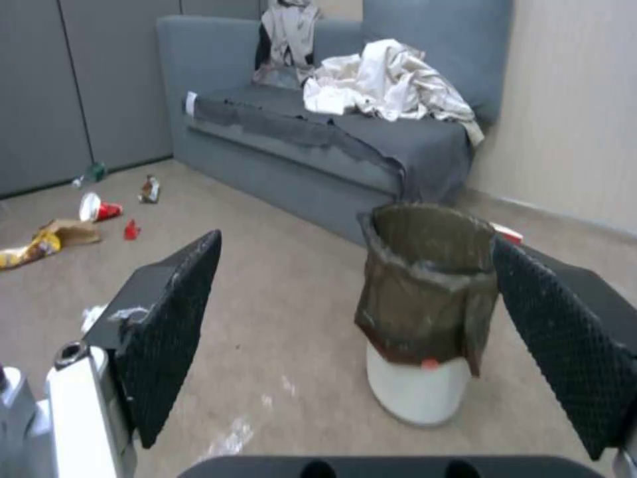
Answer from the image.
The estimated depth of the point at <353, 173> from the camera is 1.023 meters.
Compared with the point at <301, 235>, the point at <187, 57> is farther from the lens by 0.470 meters.
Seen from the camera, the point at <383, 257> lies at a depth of 0.503 meters.
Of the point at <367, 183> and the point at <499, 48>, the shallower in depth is the point at <367, 183>.
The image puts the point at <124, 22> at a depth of 1.524 meters.
